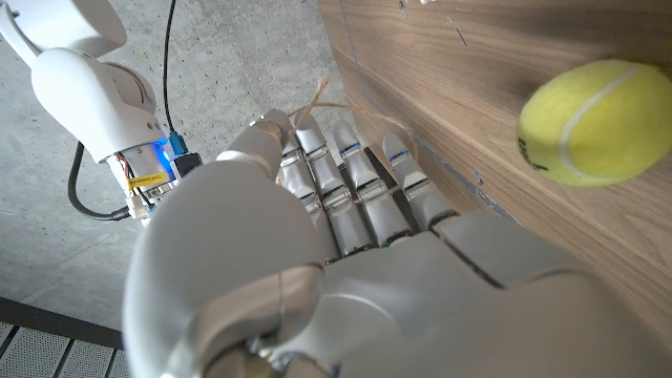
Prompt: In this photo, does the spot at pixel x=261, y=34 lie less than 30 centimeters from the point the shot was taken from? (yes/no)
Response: no

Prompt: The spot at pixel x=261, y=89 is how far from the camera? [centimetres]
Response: 77.4 centimeters

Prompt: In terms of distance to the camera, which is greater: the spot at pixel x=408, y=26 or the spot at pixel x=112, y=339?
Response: the spot at pixel x=112, y=339

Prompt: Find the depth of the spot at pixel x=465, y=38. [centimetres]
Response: 24.1 centimeters

